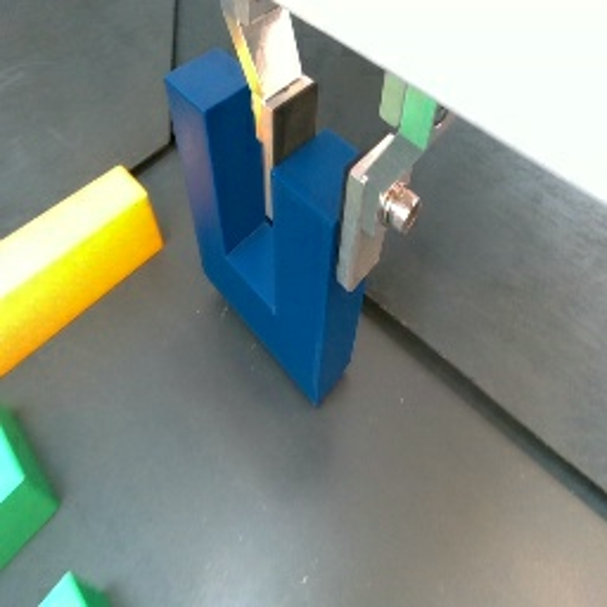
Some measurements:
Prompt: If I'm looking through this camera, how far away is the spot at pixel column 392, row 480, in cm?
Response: 18.7 cm

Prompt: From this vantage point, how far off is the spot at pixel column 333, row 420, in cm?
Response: 20.3 cm

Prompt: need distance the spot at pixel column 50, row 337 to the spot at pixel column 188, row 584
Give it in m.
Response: 0.150 m

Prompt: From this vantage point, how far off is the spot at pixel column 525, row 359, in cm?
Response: 19.0 cm

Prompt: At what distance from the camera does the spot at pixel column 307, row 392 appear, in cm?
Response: 20.7 cm

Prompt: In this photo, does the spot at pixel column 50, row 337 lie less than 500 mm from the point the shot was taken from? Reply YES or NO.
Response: YES

